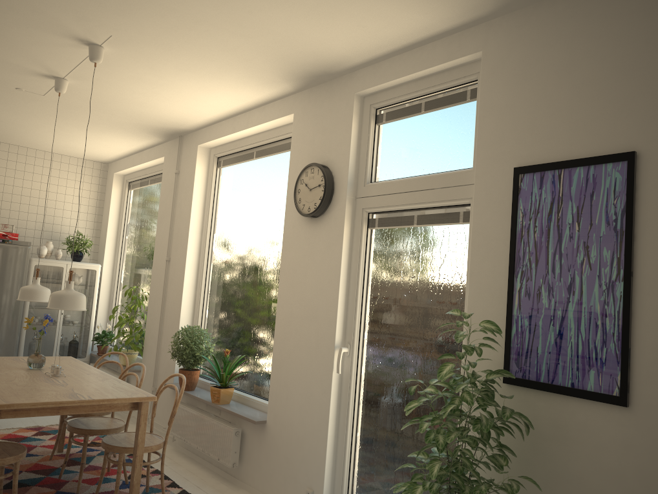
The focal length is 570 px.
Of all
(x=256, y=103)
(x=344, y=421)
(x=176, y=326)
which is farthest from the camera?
(x=176, y=326)

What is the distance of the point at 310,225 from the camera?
12.8ft

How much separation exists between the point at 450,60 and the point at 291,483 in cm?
278

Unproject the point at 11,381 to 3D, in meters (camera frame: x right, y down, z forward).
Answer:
(-1.94, 0.82, 3.51)

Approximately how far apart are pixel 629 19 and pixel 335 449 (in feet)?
9.11

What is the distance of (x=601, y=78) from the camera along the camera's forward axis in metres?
2.43

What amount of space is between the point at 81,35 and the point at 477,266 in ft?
8.98

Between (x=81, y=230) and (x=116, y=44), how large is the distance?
415cm

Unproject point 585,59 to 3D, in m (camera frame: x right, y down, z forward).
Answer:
(1.12, -0.82, 2.50)

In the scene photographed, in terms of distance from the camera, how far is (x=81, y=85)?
4.44m

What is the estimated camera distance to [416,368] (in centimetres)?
319

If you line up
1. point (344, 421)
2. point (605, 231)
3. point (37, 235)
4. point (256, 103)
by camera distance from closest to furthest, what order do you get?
1. point (605, 231)
2. point (344, 421)
3. point (256, 103)
4. point (37, 235)

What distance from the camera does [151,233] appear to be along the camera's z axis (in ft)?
21.3

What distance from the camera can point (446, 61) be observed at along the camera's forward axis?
10.2 ft

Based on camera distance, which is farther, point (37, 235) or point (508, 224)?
point (37, 235)

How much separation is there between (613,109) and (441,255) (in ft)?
3.72

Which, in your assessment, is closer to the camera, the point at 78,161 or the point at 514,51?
the point at 514,51

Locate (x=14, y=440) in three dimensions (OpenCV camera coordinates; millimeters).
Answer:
(-2665, 1635, 4872)

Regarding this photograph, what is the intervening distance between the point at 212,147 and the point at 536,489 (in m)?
4.11

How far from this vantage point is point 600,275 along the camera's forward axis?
232 cm

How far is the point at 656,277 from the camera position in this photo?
2178 mm

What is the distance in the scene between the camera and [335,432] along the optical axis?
3.56m
